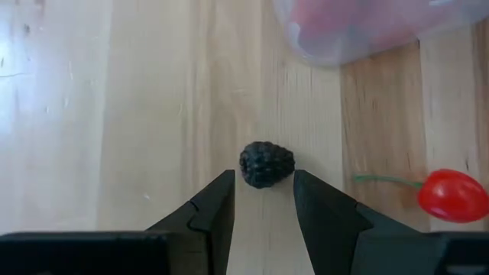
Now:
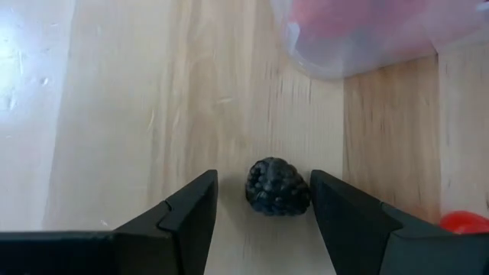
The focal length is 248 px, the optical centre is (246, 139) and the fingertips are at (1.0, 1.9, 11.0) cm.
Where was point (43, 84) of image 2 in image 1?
[90, 84]
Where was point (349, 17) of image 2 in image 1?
[339, 15]
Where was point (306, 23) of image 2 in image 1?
[304, 23]
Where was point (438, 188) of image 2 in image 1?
[424, 154]
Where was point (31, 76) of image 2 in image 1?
[79, 80]
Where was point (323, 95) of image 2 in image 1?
[322, 81]
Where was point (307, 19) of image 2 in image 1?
[305, 19]
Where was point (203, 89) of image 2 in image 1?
[222, 83]
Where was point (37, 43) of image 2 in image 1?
[81, 52]
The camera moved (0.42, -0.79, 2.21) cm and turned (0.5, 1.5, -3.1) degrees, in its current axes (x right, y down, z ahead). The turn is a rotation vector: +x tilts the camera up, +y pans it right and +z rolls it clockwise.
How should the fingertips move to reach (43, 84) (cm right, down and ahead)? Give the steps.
Match in image 1: (90, 84)
Lens distortion: small
Corrected for the turn = (90, 84) rotated by (-0.5, -1.5, 3.1) degrees = (84, 77)
Parallax in x = 84 - 43 = 41 px
Pixels from centre = 84 - 246 = -162 px
Depth = (focal length * move right - pixels from centre * move ahead) / parallax = (248 * 0.42 - (-162) * 2.21) / 41 = (104.16 - (-358.02)) / 41 = 462.18 / 41 = 11.3 cm
Right of the camera: about -9.4 cm
Down from the camera: about -2.6 cm
From the fingertips = (right, down, depth) - fingertips = (-9.4, -2.6, 11.3) - (1.0, 1.9, 11.0) = (-10.4, -4.5, 0.3) cm
If I closed now, would that point be between the fingertips? no
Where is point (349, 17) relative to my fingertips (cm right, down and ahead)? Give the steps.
Match in image 1: (339, 15)
Lens distortion: small
Corrected for the turn = (339, 15) rotated by (-0.5, -1.5, 3.1) degrees = (338, 24)
Parallax in x = 338 - 349 = -11 px
Pixels from centre = 338 - 246 = 92 px
Depth = (focal length * move right - pixels from centre * move ahead) / parallax = (248 * 0.42 - 92 * 2.21) / (-11) = (104.16 - 203.32) / (-11) = -99.16 / (-11) = 9.0 cm
Right of the camera = (x - centre x) * depth / focal length = (349 - 246) * 9.0 / 248 = 3.7 cm
Down from the camera = (y - centre y) * depth / focal length = (17 - 139) * 9.0 / 248 = -4.4 cm
From the fingertips = (right, down, depth) - fingertips = (3.7, -4.4, 9.0) - (1.0, 1.9, 11.0) = (2.7, -6.3, -2.0) cm
If I closed now, would that point be between the fingertips? no
